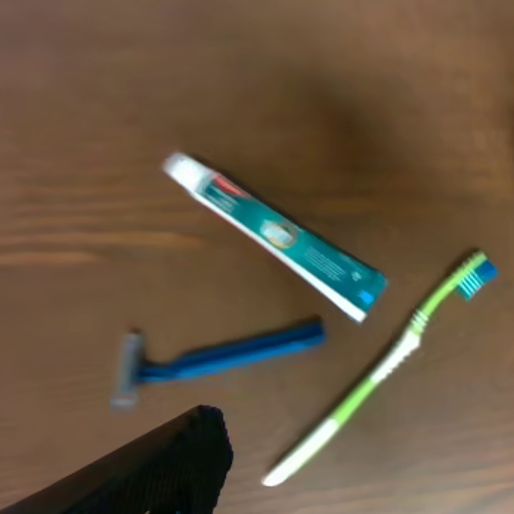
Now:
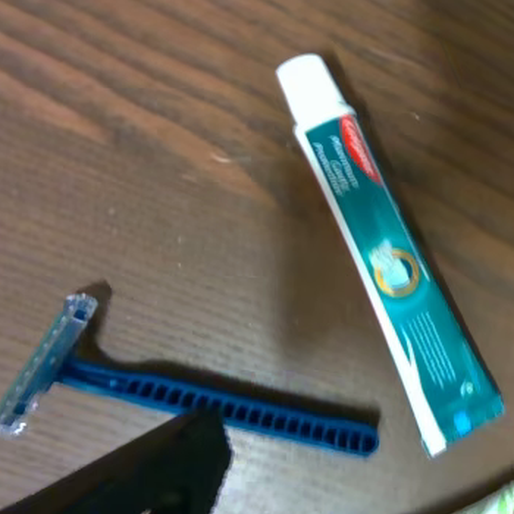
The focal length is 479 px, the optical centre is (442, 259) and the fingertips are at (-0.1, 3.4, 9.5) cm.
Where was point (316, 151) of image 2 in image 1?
[208, 198]
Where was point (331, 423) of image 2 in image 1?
[292, 334]
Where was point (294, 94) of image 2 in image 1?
[178, 176]
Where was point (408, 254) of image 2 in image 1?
[284, 223]
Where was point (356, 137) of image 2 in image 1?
[225, 182]
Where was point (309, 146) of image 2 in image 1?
[203, 198]
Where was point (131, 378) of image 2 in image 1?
[175, 364]
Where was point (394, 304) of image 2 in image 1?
[289, 251]
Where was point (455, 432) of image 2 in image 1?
[366, 304]
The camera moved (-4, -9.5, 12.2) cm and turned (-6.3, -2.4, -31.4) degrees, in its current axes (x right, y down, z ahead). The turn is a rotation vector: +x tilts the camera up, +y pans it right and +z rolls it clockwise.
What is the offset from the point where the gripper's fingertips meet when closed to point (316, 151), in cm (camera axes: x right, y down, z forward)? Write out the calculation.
In image 1: (208, 198)
Lens distortion: small
With the camera's turn undone = (208, 198) rotated by (6.3, 2.4, 31.4) degrees = (305, 37)
Disparity in y = 37 - 151 = -114 px
Pixels from centre = 37 - 259 = -222 px
Depth = (focal length * move down - pixels from centre * move ahead) / disparity = (479 * (-9.5) - (-222) * 12.2) / (-114) = (-4550.5 - (-2708.4)) / (-114) = -1842.1 / (-114) = 16.2 cm
Right of the camera = (x - centre x) * depth / focal length = (316 - 442) * 16.2 / 479 = -4.3 cm
Down from the camera = (y - centre y) * depth / focal length = (151 - 259) * 16.2 / 479 = -3.7 cm
Offset = (right, down, depth) - fingertips = (-4.3, -3.7, 16.2) - (-0.1, 3.4, 9.5) = (-4.2, -7.1, 6.7) cm
Between the fingers? no
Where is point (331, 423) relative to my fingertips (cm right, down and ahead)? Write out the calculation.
In image 1: (292, 334)
Lens distortion: small
With the camera's turn undone = (292, 334) rotated by (6.3, 2.4, 31.4) degrees = (310, 201)
Disparity in y = 201 - 423 = -222 px
Pixels from centre = 201 - 259 = -58 px
Depth = (focal length * move down - pixels from centre * move ahead) / disparity = (479 * (-9.5) - (-58) * 12.2) / (-222) = (-4550.5 - (-707.6)) / (-222) = -3842.9 / (-222) = 17.3 cm
Right of the camera = (x - centre x) * depth / focal length = (331 - 442) * 17.3 / 479 = -4.0 cm
Down from the camera = (y - centre y) * depth / focal length = (423 - 259) * 17.3 / 479 = 5.9 cm
Offset = (right, down, depth) - fingertips = (-4.0, 5.9, 17.3) - (-0.1, 3.4, 9.5) = (-3.9, 2.5, 7.8) cm
Between the fingers? no
